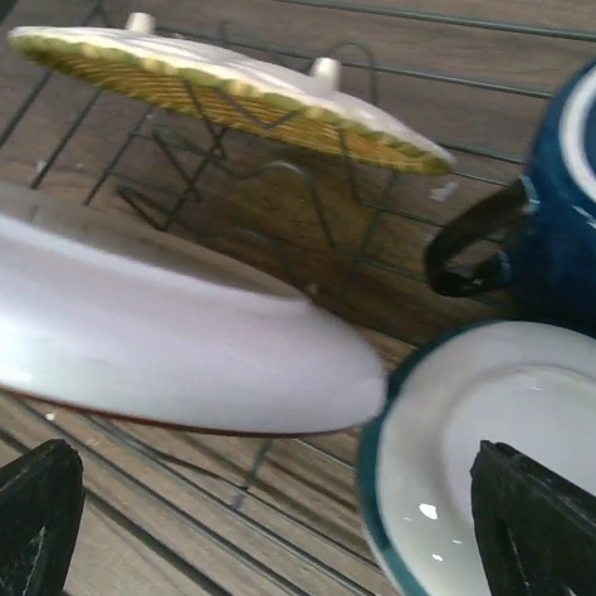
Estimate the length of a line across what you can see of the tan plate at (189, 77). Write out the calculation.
True size ≈ 12.6 cm
Opposite edges: (17, 28), (404, 124)
Size in the image = sqrt((404 - 17)^2 + (124 - 28)^2) = 399 px
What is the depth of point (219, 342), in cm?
9.4
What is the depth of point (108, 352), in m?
0.079
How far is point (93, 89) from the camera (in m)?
0.371
